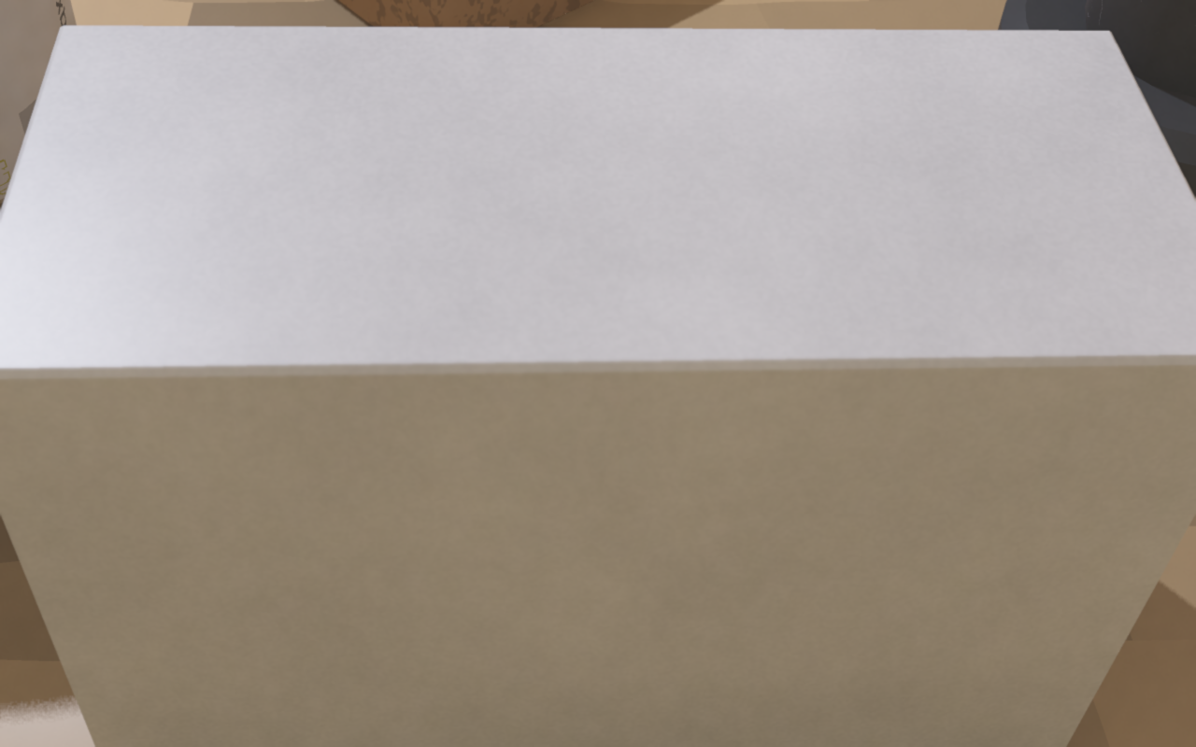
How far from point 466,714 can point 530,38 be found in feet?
0.308

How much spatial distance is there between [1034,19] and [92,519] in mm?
217

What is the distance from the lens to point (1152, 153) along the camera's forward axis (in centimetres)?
18.8

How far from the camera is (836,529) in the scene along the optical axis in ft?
0.599

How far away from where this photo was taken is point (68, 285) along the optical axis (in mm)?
163

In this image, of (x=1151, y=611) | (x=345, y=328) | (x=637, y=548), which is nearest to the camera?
(x=345, y=328)

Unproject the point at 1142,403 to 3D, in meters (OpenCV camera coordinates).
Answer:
(0.062, 0.003, 0.168)

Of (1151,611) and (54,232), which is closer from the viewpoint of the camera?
(54,232)

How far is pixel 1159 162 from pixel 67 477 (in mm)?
137

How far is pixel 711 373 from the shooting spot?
160 mm

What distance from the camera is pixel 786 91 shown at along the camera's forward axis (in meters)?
0.193

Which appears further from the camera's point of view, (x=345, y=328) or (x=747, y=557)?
(x=747, y=557)

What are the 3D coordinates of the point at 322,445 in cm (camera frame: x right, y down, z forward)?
(-3.1, 0.8, 16.5)

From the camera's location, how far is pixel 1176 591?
0.251 m

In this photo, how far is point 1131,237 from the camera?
0.580 feet

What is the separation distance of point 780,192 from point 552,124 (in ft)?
0.099

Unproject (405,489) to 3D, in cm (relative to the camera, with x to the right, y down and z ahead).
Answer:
(-2.2, 1.3, 17.2)

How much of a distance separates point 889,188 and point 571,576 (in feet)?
0.203

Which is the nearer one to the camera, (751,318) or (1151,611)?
(751,318)

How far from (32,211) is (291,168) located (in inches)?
1.17

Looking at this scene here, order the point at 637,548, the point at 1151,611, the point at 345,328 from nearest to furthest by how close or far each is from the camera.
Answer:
1. the point at 345,328
2. the point at 637,548
3. the point at 1151,611

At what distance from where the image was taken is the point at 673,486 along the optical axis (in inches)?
6.86

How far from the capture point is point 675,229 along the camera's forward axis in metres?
0.174
